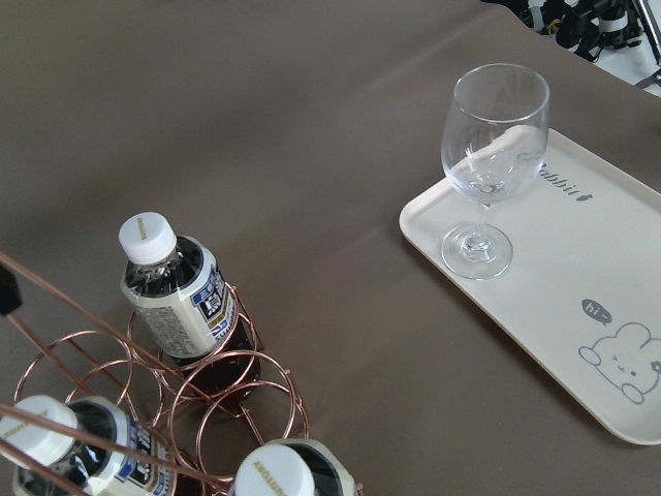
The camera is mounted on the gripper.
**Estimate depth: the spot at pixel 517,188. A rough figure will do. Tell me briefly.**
Looking through the camera, the spot at pixel 517,188 is about 36 cm away.

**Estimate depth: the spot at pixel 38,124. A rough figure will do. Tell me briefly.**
Looking through the camera, the spot at pixel 38,124 is about 74 cm away.

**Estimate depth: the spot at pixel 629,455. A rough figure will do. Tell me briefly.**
Looking through the camera, the spot at pixel 629,455 is about 36 cm away.

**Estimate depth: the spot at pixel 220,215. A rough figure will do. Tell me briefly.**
Looking through the camera, the spot at pixel 220,215 is about 57 cm away.

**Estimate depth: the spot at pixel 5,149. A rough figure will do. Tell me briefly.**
Looking through the camera, the spot at pixel 5,149 is about 72 cm away.

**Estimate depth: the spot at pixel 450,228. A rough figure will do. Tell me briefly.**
Looking through the camera, the spot at pixel 450,228 is about 50 cm away.

